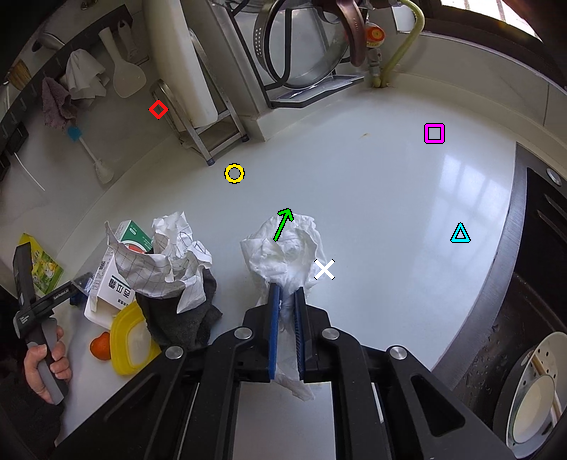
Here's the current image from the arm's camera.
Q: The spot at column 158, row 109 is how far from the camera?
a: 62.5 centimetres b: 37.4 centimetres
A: b
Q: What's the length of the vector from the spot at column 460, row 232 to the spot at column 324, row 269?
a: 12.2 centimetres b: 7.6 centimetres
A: a
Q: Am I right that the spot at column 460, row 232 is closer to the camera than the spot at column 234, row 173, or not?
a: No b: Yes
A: b
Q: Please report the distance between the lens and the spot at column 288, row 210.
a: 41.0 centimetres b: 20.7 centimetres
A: b
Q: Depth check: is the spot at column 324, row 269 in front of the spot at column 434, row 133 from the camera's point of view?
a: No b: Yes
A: b
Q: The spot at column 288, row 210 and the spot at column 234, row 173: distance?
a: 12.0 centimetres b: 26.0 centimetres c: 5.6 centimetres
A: a
